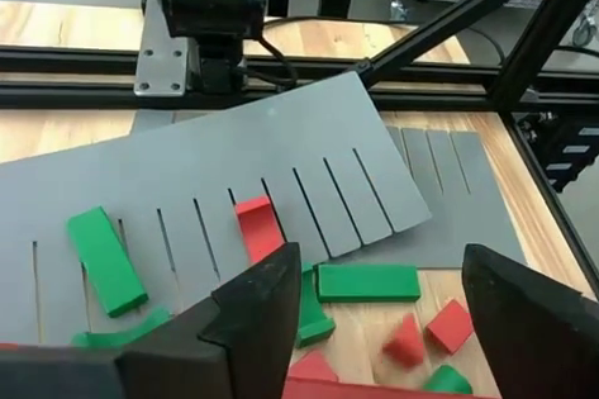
[request] The arm nudges the green block at 101,251 directly toward the shorter red block at 402,348. In which image direction does the green block at 101,251 move, right or left?
[reply] Right.
[request] Cropping steadily from the left border, which object starts losing pixels first: the green block at 101,251 or the small red block at 450,329?
[reply] The green block.
[request] Pulling a blind down over this picture from the top, which disappears first: the small red block at 450,329 or the green block at 101,251?
[reply] The green block.
[request] Turning the camera which way, right or left, would fail to move the small red block at 450,329 toward the centre of the frame?
[reply] Left.
